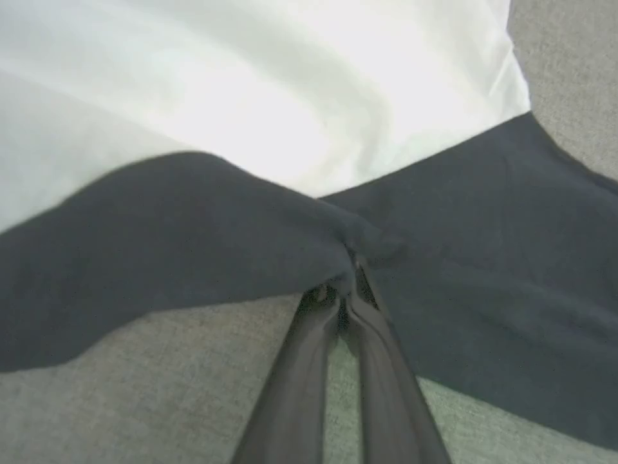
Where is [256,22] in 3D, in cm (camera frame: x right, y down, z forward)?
(-1.6, -6.6, 9.9)

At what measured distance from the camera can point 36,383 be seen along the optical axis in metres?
0.080

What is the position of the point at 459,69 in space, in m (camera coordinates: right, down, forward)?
(0.055, -0.060, 0.112)

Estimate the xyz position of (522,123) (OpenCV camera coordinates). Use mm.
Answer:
(79, -40, 112)

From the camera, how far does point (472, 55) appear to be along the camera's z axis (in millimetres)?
113

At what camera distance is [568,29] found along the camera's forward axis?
120mm

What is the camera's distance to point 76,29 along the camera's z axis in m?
0.090

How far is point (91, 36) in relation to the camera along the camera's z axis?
0.300 feet

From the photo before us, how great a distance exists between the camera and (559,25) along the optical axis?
0.392 ft

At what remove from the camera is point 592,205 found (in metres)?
0.109

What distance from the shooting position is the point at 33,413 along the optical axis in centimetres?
7.9

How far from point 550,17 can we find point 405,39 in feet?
0.223

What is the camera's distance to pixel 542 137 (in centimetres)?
11.3
